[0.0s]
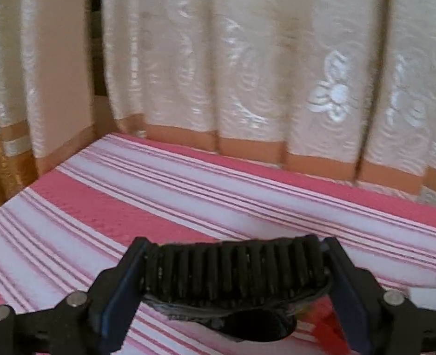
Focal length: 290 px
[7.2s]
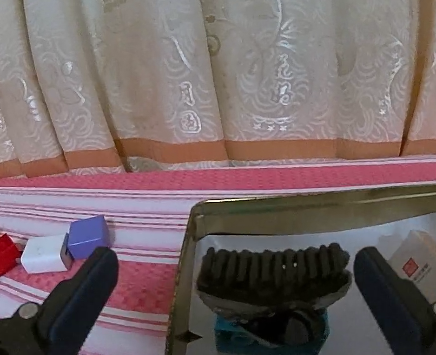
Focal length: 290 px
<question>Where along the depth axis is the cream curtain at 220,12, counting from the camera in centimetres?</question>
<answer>30.2 centimetres</answer>
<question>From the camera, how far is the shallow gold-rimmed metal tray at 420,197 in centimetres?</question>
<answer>23.2 centimetres</answer>
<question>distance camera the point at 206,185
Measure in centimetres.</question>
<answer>35.3 centimetres</answer>
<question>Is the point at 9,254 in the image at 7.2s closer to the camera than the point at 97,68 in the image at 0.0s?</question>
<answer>yes</answer>
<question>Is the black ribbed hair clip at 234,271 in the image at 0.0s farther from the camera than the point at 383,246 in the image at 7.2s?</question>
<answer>no</answer>
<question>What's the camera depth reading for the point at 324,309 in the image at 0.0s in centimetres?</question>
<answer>19.5 centimetres</answer>
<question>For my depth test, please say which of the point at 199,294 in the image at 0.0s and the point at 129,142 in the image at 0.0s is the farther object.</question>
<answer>the point at 129,142 in the image at 0.0s</answer>
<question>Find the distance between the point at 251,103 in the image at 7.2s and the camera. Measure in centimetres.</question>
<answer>35.5 centimetres</answer>
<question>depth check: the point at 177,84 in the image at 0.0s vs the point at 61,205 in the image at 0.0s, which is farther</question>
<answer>the point at 177,84 in the image at 0.0s</answer>
